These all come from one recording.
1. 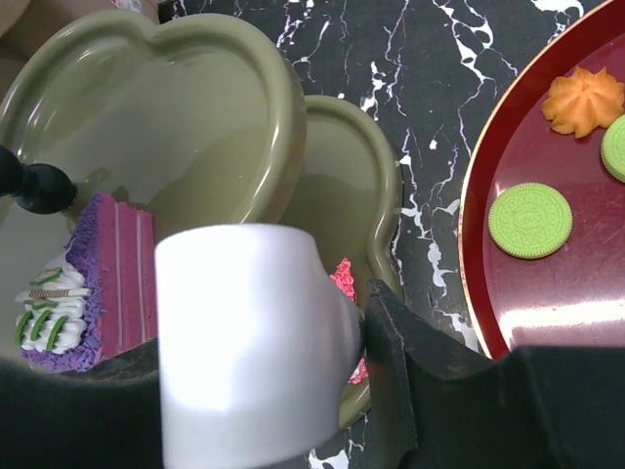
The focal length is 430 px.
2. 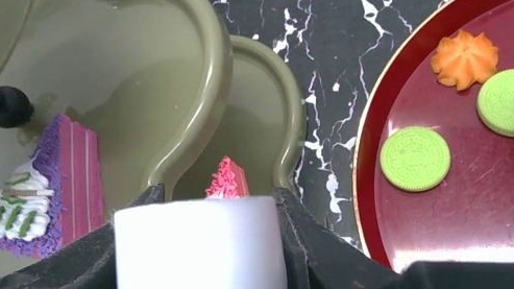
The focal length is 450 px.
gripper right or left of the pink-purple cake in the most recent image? Right
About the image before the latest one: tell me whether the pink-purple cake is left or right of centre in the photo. Left
